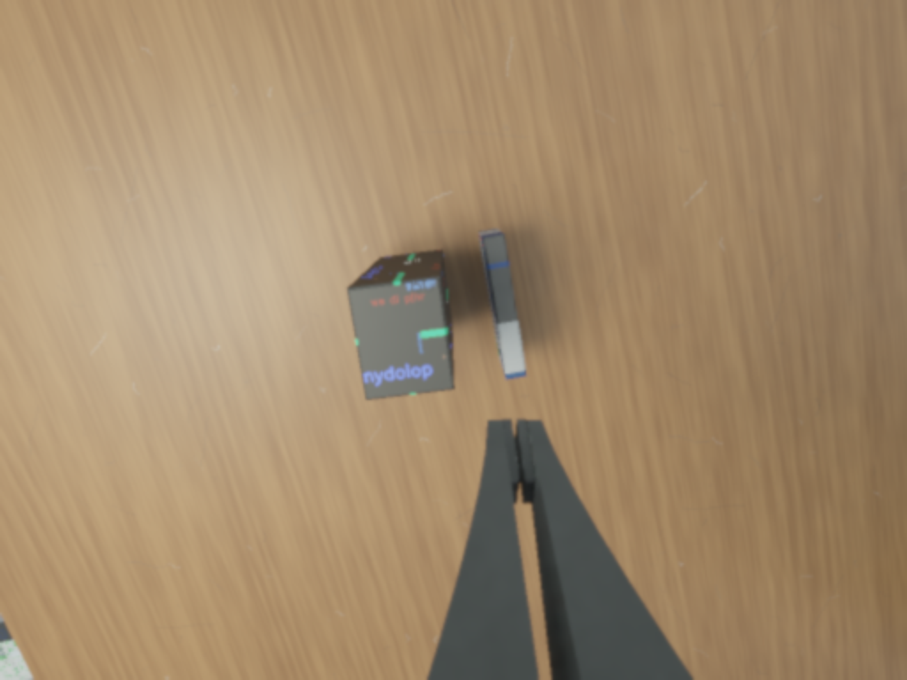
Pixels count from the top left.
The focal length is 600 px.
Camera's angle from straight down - 14°
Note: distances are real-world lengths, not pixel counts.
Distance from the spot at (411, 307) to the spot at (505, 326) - 63 millimeters
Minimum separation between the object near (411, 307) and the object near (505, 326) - 17 millimeters
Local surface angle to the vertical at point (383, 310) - 90°
